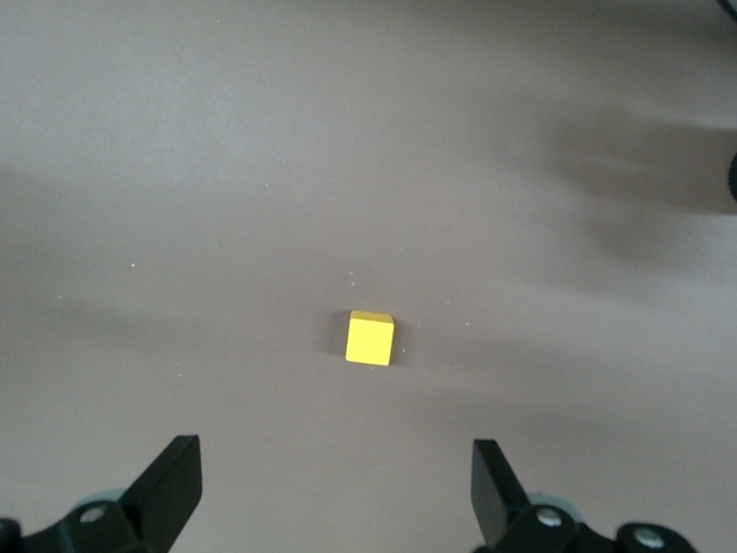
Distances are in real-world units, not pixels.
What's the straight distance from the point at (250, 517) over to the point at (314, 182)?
~44.6 centimetres

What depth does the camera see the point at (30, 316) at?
Looks like 57.9 centimetres.

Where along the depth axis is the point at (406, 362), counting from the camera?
57.7 centimetres or so.

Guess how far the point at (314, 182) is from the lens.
Looks like 55.1 centimetres.

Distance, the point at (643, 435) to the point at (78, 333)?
Straight line: 72.9 centimetres.

